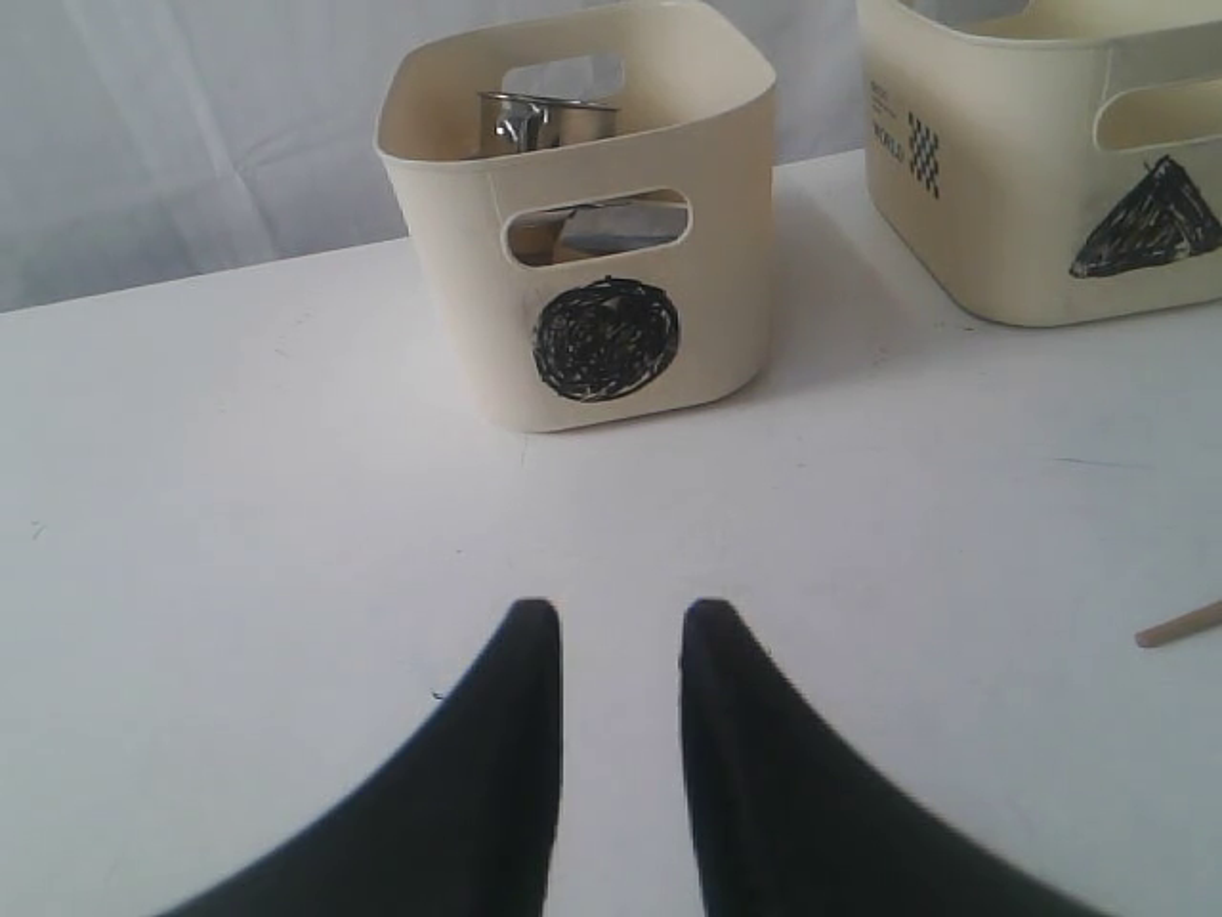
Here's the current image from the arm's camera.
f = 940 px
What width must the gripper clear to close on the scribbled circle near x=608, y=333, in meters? 0.067 m, roughly.
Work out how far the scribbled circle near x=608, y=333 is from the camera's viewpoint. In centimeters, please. 43.1 cm from the camera.
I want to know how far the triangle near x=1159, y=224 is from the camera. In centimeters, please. Depth: 44.2 cm.
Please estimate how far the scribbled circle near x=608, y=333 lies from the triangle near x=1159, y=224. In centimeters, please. roughly 26.2 cm
